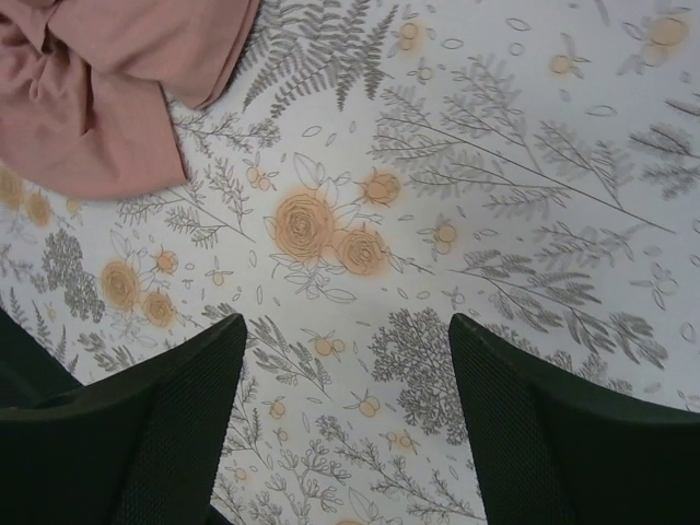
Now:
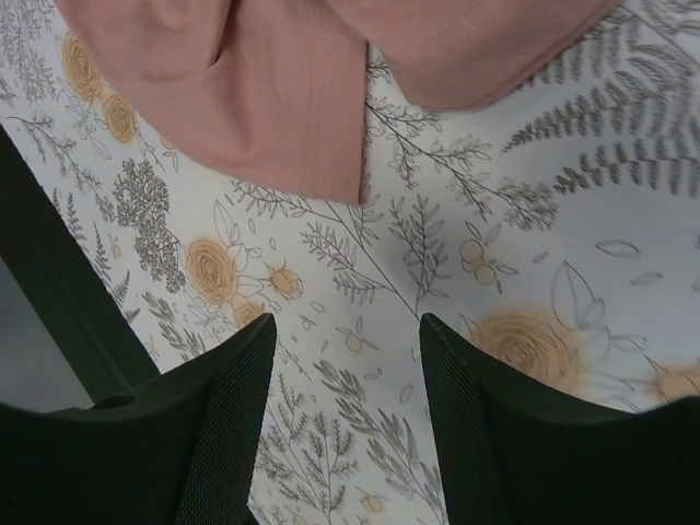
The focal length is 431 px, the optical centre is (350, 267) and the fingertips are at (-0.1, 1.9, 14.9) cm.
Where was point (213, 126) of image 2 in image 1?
[93, 172]
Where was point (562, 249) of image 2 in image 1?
[290, 147]
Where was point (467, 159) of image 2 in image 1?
[229, 125]
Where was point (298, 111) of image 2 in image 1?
[138, 143]
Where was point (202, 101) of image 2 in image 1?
[82, 157]
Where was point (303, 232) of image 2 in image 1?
[166, 219]
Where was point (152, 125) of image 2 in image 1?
[59, 191]
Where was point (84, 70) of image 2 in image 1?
[10, 189]
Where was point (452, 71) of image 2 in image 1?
[191, 76]
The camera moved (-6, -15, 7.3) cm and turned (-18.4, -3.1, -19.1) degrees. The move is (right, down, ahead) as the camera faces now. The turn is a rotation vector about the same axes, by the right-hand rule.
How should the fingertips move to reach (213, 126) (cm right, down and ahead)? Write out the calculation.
Match in image 1: (93, 172)
Lens distortion: small
With the camera's turn undone = (93, 172) rotated by (18.4, 3.1, 19.1) degrees = (159, -74)
Disparity in y = -74 - 126 = -200 px
Pixels from centre = -74 - 267 = -341 px
Depth = (focal length * move down - pixels from centre * move ahead) / disparity = (431 * (-15) - (-341) * 7.3) / (-200) = (-6465 - (-2489.3)) / (-200) = -3975.7 / (-200) = 19.9 cm
Right of the camera = (x - centre x) * depth / focal length = (213 - 350) * 19.9 / 431 = -6.3 cm
Down from the camera = (y - centre y) * depth / focal length = (126 - 267) * 19.9 / 431 = -6.5 cm
Offset = (right, down, depth) - fingertips = (-6.3, -6.5, 19.9) - (-0.1, 1.9, 14.9) = (-6.2, -8.4, 5.0) cm
Is that point where the fingertips would close? no
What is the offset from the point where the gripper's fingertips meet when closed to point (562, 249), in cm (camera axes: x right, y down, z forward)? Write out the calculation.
Match in image 1: (290, 147)
Lens distortion: small
With the camera's turn undone = (290, 147) rotated by (18.4, 3.1, 19.1) degrees = (380, -32)
Disparity in y = -32 - 249 = -281 px
Pixels from centre = -32 - 267 = -299 px
Depth = (focal length * move down - pixels from centre * move ahead) / disparity = (431 * (-15) - (-299) * 7.3) / (-281) = (-6465 - (-2182.7)) / (-281) = -4282.3 / (-281) = 15.2 cm
Right of the camera = (x - centre x) * depth / focal length = (562 - 350) * 15.2 / 431 = 7.5 cm
Down from the camera = (y - centre y) * depth / focal length = (249 - 267) * 15.2 / 431 = -0.6 cm
Offset = (right, down, depth) - fingertips = (7.5, -0.6, 15.2) - (-0.1, 1.9, 14.9) = (7.6, -2.5, 0.3) cm
Is that point where the fingertips would close? no
